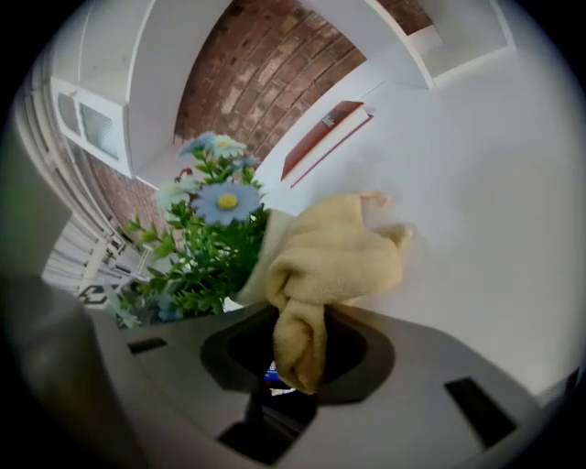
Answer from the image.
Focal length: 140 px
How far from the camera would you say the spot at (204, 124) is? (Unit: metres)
0.442 metres.
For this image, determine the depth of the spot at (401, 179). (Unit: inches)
5.1 inches.
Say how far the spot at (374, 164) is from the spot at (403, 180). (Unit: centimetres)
5.8 centimetres.
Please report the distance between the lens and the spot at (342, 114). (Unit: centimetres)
23.4 centimetres.
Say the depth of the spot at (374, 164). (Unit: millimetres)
168 millimetres.
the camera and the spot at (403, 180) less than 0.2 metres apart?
Yes.
